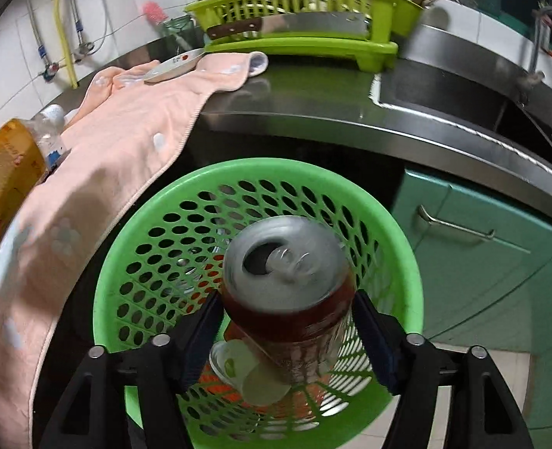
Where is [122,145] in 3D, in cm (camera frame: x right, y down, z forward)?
(-20.3, -10.5, 25.4)

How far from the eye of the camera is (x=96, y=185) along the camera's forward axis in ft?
0.723

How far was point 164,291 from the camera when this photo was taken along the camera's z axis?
0.826ft

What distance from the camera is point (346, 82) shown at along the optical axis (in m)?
0.308

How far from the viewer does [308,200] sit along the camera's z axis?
24.7 centimetres

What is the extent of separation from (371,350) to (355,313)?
2.3 cm

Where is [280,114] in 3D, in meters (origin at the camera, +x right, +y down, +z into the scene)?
(0.005, -0.125, 0.252)

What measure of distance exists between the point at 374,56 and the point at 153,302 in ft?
1.619

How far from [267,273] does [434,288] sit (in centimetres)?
43.4

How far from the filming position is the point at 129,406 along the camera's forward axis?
0.339ft

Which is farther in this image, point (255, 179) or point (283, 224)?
point (255, 179)

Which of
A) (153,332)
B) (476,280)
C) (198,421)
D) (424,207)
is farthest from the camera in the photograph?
(476,280)

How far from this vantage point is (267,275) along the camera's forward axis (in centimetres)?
9.2

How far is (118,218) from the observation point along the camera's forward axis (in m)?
0.244

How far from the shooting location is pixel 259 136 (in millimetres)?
306

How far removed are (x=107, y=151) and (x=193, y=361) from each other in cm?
30.9

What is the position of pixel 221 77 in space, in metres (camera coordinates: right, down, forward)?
(-0.090, -0.235, 0.323)

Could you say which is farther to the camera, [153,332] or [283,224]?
[153,332]

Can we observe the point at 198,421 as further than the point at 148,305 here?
No

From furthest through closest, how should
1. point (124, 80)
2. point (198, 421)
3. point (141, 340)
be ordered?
point (124, 80)
point (141, 340)
point (198, 421)

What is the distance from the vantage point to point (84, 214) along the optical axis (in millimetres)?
206

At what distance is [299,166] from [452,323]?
58.1cm

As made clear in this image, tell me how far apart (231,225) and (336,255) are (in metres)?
0.213
